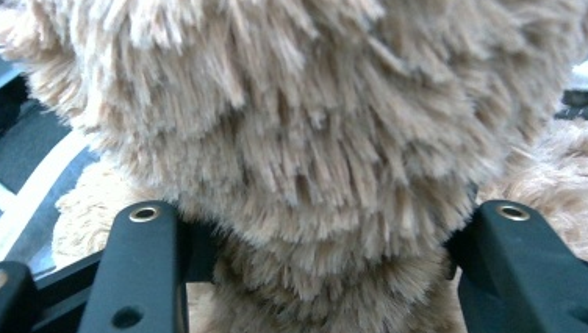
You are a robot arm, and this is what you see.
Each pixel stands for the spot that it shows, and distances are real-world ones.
Q1. distance between the point at (268, 182) and the point at (63, 283)?
A1. Approx. 4.7 cm

Q2. Say the depth of the point at (171, 235).
A2. Approx. 6.8 cm

Q3. If you stretched a string from the point at (529, 311) straight to the point at (297, 213), how long would it be?
A3. Approx. 4.1 cm

Q4. The point at (290, 254) from the point at (24, 324), distance?
A4. Approx. 4.8 cm

